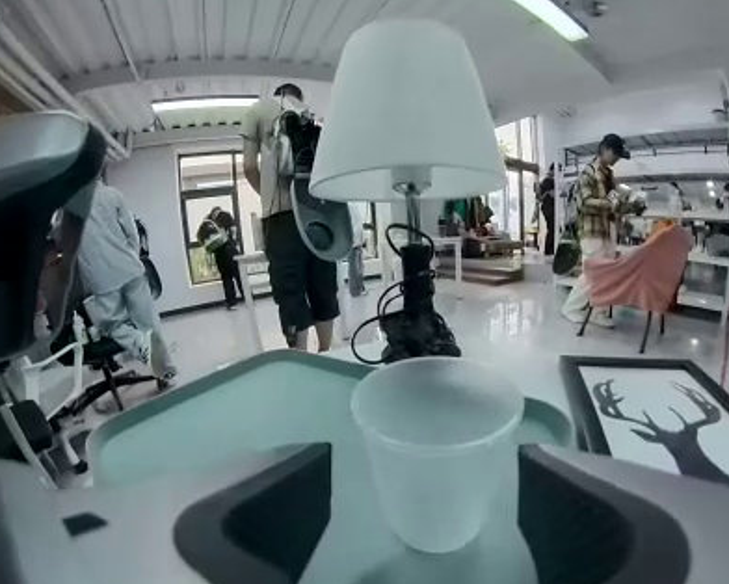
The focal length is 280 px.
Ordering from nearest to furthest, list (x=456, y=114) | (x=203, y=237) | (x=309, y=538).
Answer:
(x=309, y=538), (x=456, y=114), (x=203, y=237)

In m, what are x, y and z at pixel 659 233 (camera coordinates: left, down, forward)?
(-1.719, -0.386, 1.102)

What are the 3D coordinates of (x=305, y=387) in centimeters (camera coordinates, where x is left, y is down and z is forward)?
(6.5, 10.2, 29.5)

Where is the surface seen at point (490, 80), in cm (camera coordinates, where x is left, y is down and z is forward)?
(-156.0, -288.2, 303.4)

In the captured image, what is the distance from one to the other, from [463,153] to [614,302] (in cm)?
208.3

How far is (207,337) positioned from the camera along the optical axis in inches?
121.34

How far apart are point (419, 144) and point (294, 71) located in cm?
363.2

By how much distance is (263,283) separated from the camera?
4.94 m

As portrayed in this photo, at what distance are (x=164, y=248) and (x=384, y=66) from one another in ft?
17.42

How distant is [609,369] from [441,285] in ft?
13.43

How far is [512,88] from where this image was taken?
122.87 inches

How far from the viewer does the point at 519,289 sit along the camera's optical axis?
3.50 m

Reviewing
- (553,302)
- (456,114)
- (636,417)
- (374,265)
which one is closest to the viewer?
(636,417)

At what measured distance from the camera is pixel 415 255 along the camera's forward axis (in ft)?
1.00

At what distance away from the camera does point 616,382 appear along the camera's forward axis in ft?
0.60

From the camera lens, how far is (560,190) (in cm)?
279.8

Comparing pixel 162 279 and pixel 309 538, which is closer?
pixel 309 538

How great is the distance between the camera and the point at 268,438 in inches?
8.80

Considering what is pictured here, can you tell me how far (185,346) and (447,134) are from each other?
3438mm

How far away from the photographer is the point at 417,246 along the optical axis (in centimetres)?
30.4

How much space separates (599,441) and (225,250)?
4452mm

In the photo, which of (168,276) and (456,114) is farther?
(168,276)
